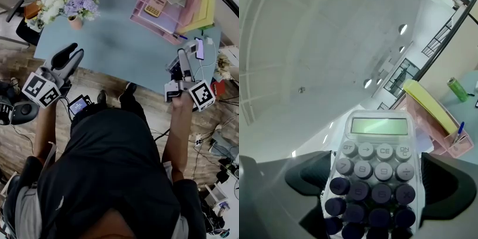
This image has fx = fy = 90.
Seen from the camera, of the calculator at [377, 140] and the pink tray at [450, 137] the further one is the pink tray.
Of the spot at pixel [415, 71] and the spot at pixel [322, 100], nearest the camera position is the spot at pixel [322, 100].
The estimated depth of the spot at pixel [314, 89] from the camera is 11.3 feet.
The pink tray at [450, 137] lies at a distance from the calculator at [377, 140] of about 1.1 feet.
